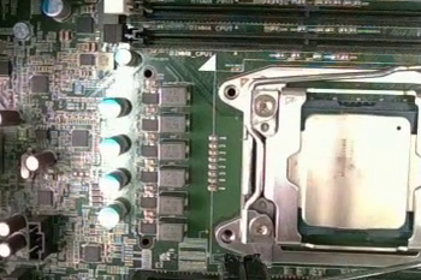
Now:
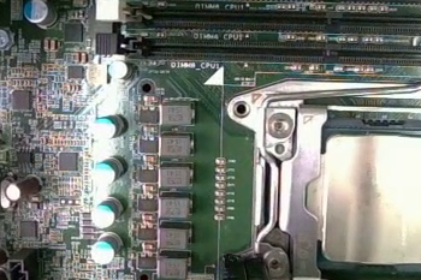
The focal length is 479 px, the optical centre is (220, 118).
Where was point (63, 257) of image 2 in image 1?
[74, 223]
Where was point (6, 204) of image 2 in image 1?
[26, 175]
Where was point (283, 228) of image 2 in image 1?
[268, 197]
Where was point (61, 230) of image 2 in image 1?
[74, 198]
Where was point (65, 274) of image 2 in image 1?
[76, 238]
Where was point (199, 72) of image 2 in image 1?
[194, 59]
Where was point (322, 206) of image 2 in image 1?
[303, 177]
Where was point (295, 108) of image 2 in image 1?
[278, 91]
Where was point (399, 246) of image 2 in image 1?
[371, 213]
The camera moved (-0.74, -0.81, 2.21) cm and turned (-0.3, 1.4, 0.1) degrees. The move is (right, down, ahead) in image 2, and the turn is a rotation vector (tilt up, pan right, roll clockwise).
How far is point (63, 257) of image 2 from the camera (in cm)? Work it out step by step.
In image 1: (74, 223)
Lens distortion: small
Corrected for the turn = (74, 223) rotated by (0.3, -1.4, -0.1) degrees = (61, 221)
Disparity in y = 221 - 257 = -36 px
Pixels from centre = 221 - 118 = 103 px
Depth = (focal length · move down - pixels from centre · move ahead) / disparity = (479 · (-0.81) - 103 · 2.21) / (-36) = (-387.99 - 227.63) / (-36) = -615.62 / (-36) = 17.1 cm
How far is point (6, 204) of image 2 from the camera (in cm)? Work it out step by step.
In image 1: (26, 175)
Lens distortion: small
Corrected for the turn = (26, 175) rotated by (0.3, -1.4, -0.1) degrees = (12, 173)
Disparity in y = 173 - 204 = -31 px
Pixels from centre = 173 - 118 = 55 px
Depth = (focal length · move down - pixels from centre · move ahead) / disparity = (479 · (-0.81) - 55 · 2.21) / (-31) = (-387.99 - 121.55) / (-31) = -509.54 / (-31) = 16.4 cm
